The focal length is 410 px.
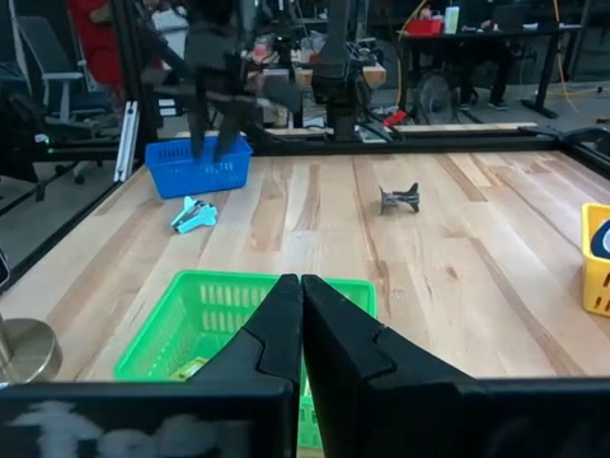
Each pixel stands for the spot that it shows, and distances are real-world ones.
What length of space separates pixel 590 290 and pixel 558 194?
264 mm

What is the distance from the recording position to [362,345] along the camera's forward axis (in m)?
0.070

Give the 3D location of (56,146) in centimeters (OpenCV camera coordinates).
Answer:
(-50.4, -16.6, 79.3)

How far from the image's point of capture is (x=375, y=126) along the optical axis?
2.614 feet

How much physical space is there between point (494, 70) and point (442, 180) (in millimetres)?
3588

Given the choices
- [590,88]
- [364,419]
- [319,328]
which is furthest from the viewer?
[590,88]

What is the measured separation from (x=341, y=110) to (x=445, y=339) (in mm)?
488

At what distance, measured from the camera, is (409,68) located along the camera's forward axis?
360.9 centimetres

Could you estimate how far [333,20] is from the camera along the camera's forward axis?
637 mm

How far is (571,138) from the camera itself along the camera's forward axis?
0.728 meters

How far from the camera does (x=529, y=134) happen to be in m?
0.772

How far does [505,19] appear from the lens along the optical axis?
11.782ft

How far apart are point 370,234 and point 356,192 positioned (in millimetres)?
123

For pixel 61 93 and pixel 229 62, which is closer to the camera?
pixel 229 62

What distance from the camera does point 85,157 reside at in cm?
79.0

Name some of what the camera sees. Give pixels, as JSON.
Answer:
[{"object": "green bin", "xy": [244, 317]}]

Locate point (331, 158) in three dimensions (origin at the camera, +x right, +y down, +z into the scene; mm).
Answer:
(44, -123, 730)

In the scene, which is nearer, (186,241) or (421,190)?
(186,241)
